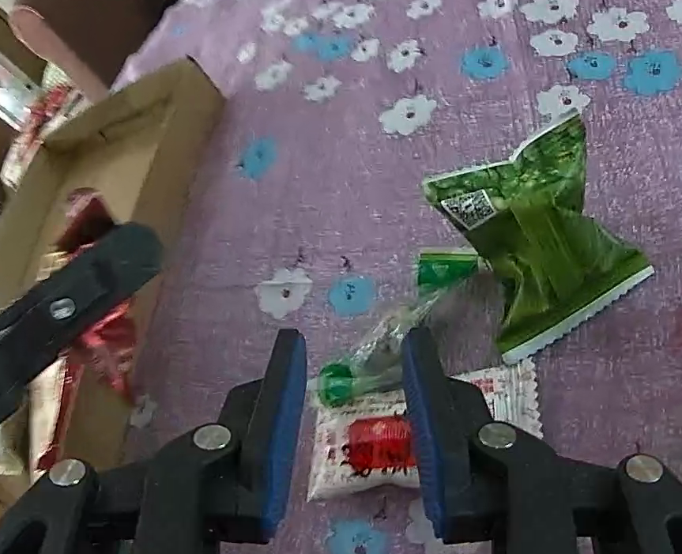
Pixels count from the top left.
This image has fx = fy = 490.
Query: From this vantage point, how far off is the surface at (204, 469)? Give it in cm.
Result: 7.3
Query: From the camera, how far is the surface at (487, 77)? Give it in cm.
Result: 19.0
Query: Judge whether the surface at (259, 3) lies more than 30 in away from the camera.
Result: No
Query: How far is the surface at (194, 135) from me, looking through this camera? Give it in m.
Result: 0.271
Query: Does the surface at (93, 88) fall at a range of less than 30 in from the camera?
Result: No
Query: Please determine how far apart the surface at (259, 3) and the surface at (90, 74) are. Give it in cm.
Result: 108.4
